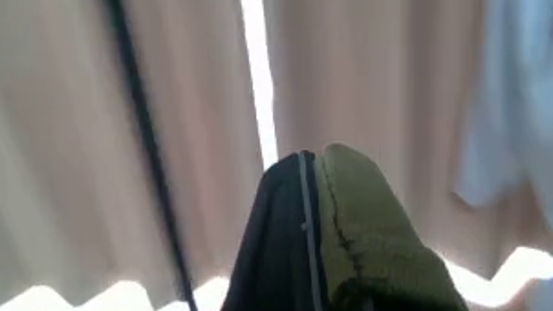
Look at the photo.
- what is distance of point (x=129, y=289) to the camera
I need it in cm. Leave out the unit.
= 111.6
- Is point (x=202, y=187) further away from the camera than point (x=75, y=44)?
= Yep.
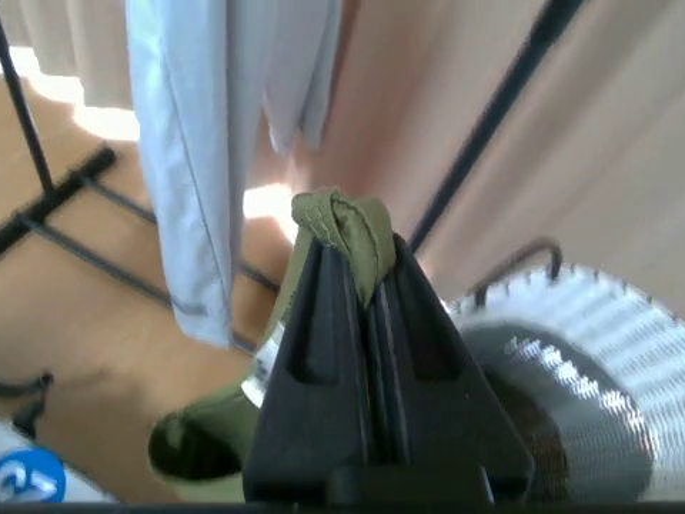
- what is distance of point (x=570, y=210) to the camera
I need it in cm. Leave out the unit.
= 85.1
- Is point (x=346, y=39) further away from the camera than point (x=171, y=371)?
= Nope.
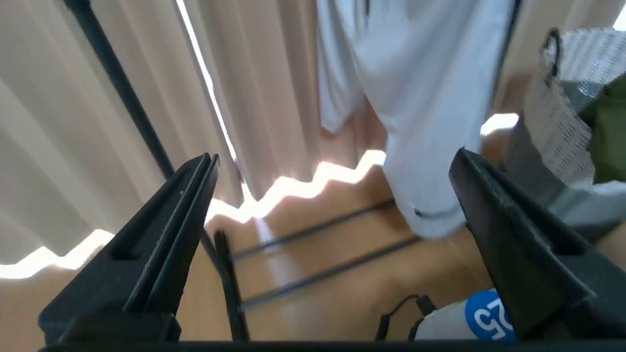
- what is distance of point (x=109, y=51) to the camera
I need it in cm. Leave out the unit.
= 50.7
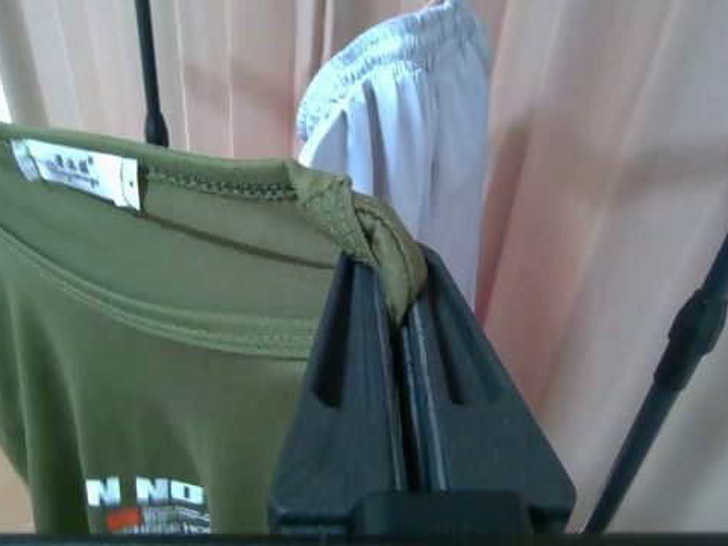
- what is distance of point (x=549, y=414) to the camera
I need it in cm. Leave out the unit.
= 85.3
